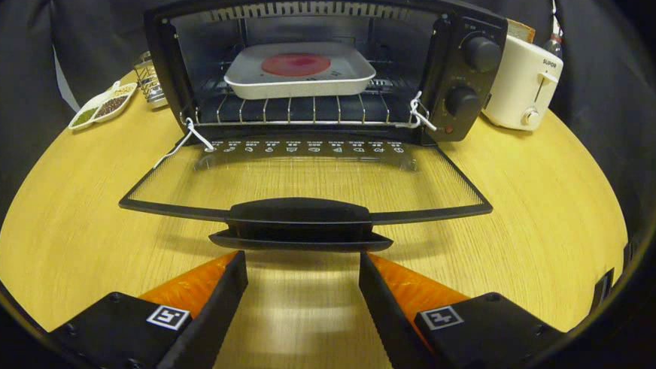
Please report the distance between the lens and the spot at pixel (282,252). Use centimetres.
17 cm
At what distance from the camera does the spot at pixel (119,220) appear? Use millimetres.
167 mm
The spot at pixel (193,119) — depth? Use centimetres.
21 cm
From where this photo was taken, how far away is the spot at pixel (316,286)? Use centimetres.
16 cm
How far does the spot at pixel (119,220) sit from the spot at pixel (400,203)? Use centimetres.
27 cm
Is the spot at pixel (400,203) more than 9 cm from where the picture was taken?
Yes
